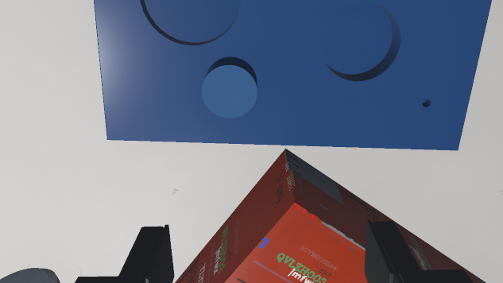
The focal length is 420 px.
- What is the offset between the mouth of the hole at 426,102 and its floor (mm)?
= 6
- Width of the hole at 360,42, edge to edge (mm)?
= 38
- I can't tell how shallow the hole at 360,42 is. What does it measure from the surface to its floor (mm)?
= 13
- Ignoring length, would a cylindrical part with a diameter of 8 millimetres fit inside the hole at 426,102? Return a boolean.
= false
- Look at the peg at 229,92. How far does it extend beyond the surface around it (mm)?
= 16
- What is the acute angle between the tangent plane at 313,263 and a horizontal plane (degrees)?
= 0
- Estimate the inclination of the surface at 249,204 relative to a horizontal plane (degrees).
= 90
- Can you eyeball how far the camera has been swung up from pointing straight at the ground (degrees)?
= 24
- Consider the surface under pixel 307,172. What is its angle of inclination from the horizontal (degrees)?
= 90
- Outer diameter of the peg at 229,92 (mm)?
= 26
